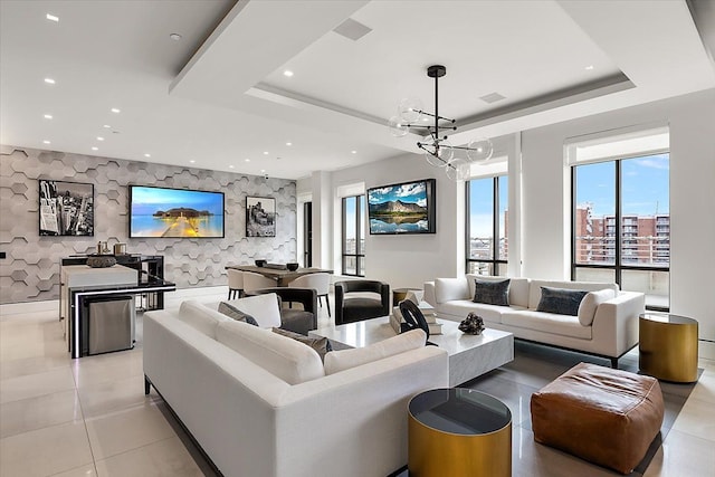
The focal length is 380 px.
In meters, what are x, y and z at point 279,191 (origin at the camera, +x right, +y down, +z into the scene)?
(-2.16, -1.31, 10.52)

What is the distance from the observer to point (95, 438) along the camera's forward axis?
2.53 m

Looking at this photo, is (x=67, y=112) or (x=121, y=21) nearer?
(x=121, y=21)

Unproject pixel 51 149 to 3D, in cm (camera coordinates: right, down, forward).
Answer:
(-572, -167, 707)

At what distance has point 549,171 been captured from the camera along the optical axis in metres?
5.41

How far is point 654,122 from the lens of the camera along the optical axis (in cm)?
451

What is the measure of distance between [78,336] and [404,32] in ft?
15.1

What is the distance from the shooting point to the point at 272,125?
223 inches

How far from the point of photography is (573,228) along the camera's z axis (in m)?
5.40

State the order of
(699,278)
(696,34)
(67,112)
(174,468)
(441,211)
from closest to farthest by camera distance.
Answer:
1. (174,468)
2. (696,34)
3. (699,278)
4. (67,112)
5. (441,211)

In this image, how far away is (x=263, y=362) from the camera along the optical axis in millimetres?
1893

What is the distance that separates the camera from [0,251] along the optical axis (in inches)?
265

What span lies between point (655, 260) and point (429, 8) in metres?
4.26

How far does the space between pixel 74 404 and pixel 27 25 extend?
9.85ft

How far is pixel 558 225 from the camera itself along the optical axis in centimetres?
533

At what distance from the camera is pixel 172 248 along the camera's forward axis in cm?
865

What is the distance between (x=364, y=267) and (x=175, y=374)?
643 cm

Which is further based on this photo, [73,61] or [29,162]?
[29,162]

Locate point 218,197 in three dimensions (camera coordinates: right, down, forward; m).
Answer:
(-3.41, -1.01, 9.27)

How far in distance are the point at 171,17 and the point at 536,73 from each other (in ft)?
10.9

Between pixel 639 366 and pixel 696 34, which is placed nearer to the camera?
pixel 696 34

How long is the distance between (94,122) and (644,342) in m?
7.37

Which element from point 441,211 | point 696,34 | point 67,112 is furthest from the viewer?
point 441,211
